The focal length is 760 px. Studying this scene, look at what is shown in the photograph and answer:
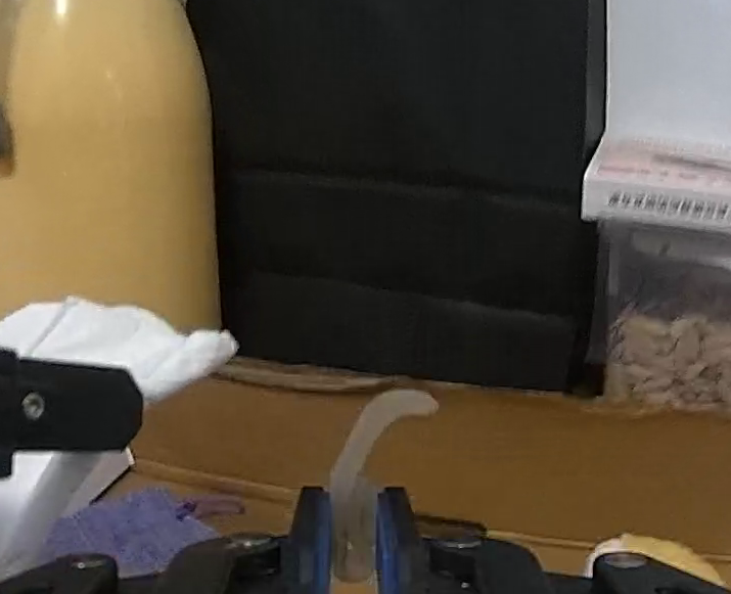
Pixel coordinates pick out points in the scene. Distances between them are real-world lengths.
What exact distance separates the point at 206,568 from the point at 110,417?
5.3 cm

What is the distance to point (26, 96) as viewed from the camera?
0.320 meters

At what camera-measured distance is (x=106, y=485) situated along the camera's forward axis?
336 millimetres

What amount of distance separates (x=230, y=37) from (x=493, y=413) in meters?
0.285

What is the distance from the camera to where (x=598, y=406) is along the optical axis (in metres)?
0.283

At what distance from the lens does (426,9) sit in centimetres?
38.7

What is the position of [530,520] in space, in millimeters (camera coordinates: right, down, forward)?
(70, 94, 305)

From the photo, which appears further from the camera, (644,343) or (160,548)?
(644,343)

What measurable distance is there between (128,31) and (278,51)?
0.115 meters

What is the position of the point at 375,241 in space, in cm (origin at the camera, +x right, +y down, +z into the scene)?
(0.6, -3.2, 43.5)

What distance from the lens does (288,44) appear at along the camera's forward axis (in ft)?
1.408

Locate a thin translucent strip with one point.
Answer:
(354, 452)

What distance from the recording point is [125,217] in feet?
1.145

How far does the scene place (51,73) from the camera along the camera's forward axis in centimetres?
32.2

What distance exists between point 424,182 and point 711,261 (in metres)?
0.160

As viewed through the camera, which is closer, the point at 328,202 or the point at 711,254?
the point at 711,254

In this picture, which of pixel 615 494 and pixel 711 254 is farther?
pixel 711 254

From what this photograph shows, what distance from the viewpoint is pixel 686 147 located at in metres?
0.434
